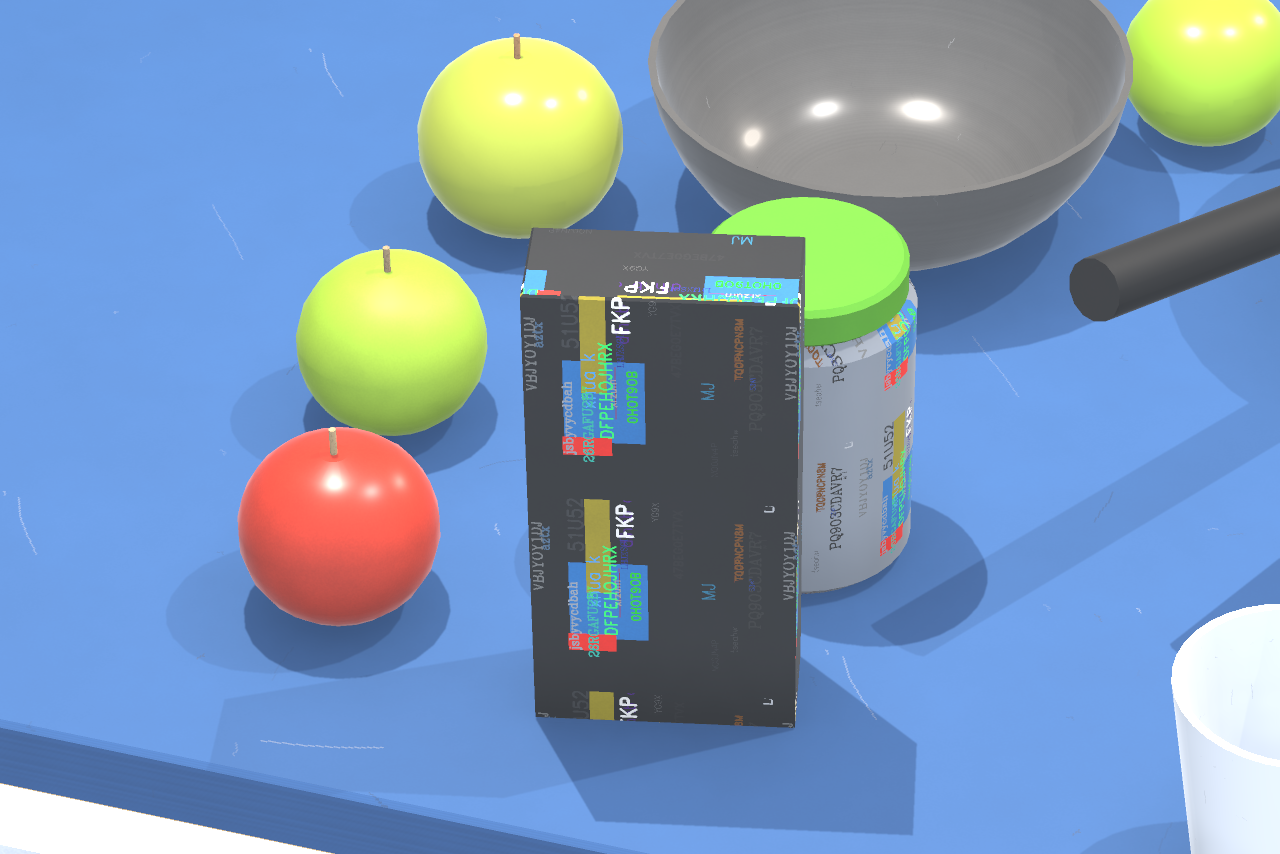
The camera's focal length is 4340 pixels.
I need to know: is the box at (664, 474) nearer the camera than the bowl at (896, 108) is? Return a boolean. True
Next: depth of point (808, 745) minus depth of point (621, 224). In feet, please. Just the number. -0.8
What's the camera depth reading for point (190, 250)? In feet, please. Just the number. 5.5
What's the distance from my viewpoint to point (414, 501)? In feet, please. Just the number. 4.8
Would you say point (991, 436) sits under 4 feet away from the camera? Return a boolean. False
